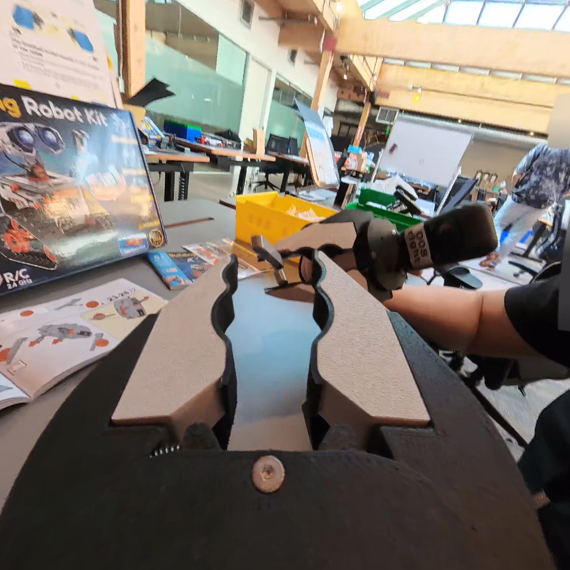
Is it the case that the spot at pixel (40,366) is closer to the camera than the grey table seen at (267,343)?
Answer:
yes
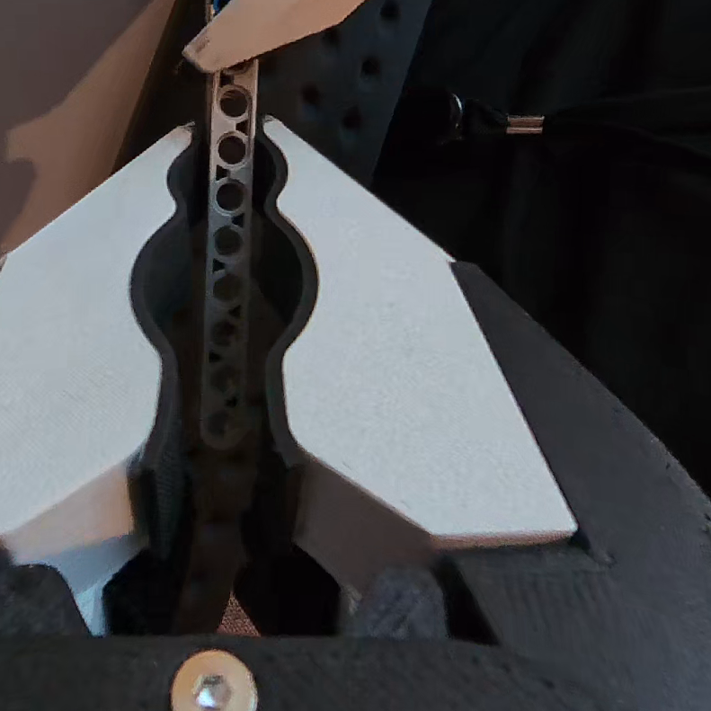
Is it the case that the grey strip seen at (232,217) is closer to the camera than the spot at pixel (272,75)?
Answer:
yes
